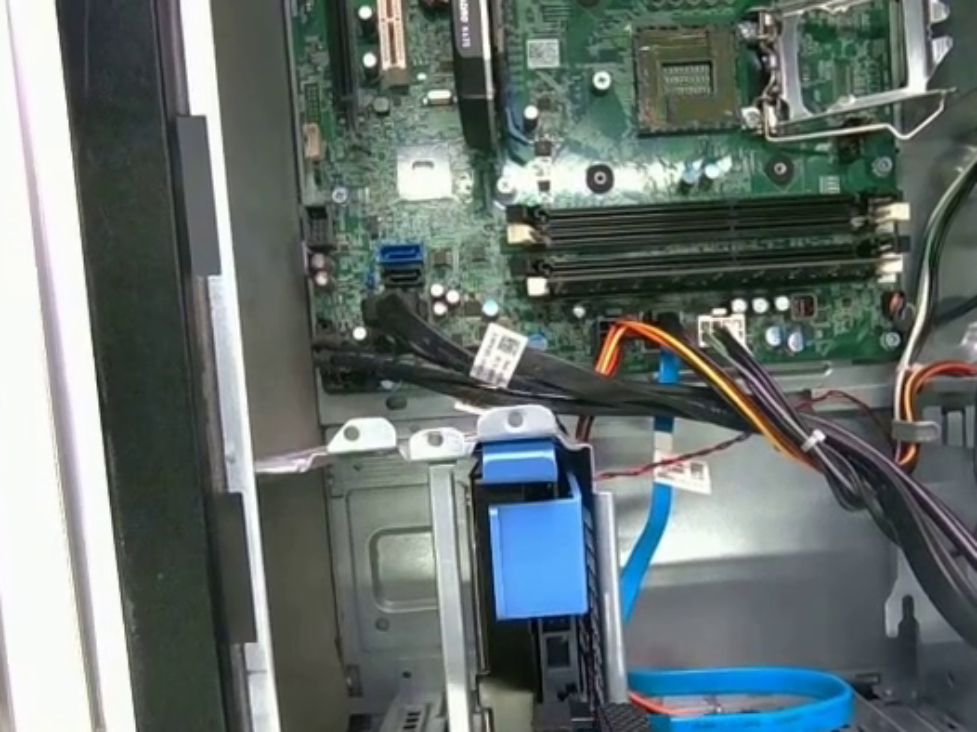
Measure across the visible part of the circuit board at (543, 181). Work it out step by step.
Real span ≈ 24.3 cm
Opposite edges: (303, 181), (896, 181)
Apparent span = 896 - 303 = 593 px
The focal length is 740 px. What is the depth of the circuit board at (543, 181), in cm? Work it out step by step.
Distance from the camera = focal length × real span / apparent span = 740 × 24.3 / 593 = 30.3 cm
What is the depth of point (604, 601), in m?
0.179
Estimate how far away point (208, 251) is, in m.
0.148
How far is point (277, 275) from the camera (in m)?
0.249
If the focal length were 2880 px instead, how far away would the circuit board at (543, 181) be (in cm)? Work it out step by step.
Distance from the camera = focal length × real span / apparent span = 2880 × 24.3 / 593 = 118.0 cm
